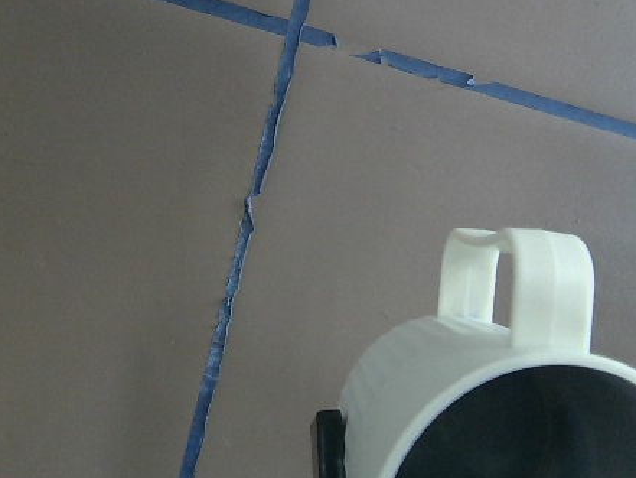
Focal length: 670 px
Prompt: Pixel [16, 270] or pixel [429, 227], farther from camera?
Response: Pixel [429, 227].

